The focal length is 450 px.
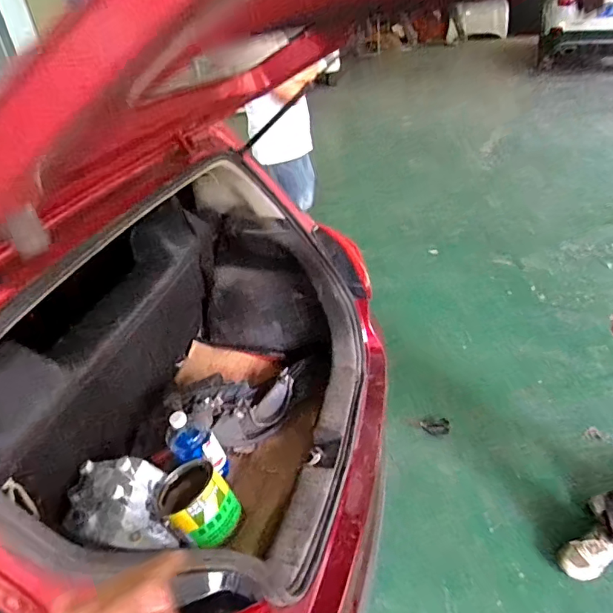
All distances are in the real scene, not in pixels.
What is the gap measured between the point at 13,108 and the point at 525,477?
1959 millimetres

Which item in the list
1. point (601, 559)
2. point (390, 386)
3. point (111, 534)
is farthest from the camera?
point (390, 386)

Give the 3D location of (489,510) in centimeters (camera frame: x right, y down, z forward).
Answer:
(64.8, 72.3, 160.1)

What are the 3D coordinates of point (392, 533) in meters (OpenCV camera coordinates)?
(0.302, 0.797, 1.586)

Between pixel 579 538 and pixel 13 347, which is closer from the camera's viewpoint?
pixel 13 347

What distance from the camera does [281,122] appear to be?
240.7 centimetres

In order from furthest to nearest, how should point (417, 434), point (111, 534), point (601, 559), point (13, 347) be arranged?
point (417, 434), point (601, 559), point (111, 534), point (13, 347)

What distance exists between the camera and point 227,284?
163.3 centimetres

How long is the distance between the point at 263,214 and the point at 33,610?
1.05m

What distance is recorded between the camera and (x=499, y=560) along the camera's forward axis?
4.828 ft

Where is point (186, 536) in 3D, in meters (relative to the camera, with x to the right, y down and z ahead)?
(-0.282, 0.543, 1.068)

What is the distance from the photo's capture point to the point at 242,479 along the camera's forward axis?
130.2 centimetres

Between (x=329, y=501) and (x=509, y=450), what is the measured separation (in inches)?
42.52

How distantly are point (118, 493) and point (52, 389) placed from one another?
36.5 cm

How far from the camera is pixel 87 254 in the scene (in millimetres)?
758

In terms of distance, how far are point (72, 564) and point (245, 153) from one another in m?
1.05

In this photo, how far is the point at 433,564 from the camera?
1.50 meters

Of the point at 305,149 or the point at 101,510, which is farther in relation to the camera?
the point at 305,149

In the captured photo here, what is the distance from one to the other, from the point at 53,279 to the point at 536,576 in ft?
5.30

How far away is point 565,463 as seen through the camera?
1.75 metres

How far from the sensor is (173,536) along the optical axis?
1.11m

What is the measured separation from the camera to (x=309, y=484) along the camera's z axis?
3.606 ft

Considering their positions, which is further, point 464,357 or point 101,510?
point 464,357
